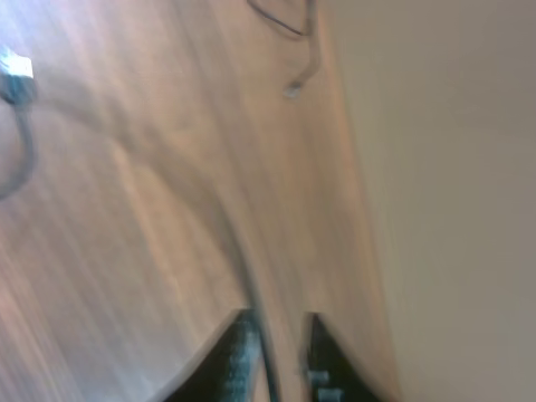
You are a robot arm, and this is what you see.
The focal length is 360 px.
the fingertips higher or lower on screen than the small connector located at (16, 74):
lower
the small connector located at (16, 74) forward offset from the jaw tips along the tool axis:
277 millimetres
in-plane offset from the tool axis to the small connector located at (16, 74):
left by 246 millimetres and up by 33 millimetres
